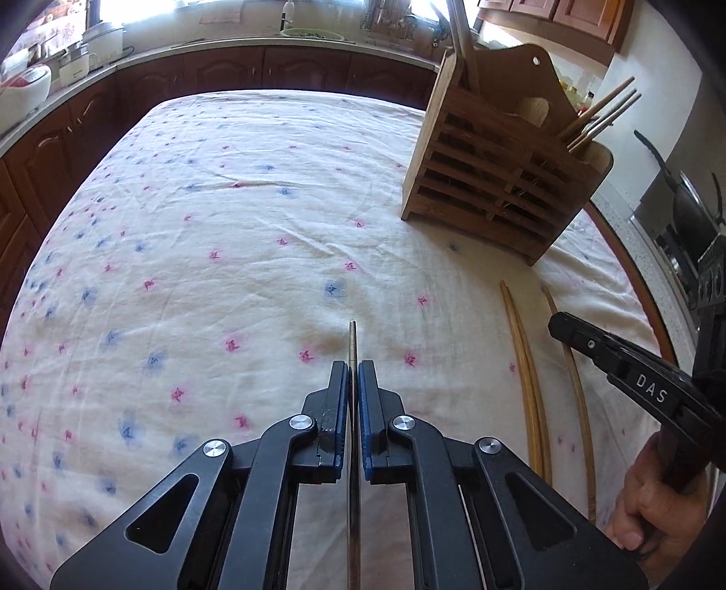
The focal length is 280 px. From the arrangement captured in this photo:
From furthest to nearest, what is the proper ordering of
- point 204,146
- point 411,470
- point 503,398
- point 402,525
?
1. point 204,146
2. point 503,398
3. point 402,525
4. point 411,470

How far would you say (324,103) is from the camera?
0.34 m

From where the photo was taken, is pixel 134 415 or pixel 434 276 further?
pixel 434 276

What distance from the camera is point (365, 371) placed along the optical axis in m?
0.11

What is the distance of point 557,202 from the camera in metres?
0.17

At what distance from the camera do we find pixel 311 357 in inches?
5.49

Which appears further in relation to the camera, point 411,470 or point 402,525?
point 402,525

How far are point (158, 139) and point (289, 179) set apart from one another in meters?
0.20

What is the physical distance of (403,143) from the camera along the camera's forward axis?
1.013 ft

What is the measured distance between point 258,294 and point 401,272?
3.65 inches

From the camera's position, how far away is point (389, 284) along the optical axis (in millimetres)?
176

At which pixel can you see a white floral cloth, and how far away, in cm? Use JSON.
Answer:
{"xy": [226, 226], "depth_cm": 17.7}

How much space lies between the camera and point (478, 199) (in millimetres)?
190

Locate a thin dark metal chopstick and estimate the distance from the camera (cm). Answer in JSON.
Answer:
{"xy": [353, 344], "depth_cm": 14.4}

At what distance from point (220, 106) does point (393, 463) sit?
1.477 ft

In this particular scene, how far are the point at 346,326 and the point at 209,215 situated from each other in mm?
129

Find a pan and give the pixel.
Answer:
(689, 204)

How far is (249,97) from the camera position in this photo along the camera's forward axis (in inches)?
12.86

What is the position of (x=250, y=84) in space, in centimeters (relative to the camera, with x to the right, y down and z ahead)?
(-41.4, -89.1, 86.4)

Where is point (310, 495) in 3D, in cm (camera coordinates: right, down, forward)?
(-1.7, 8.7, 10.1)
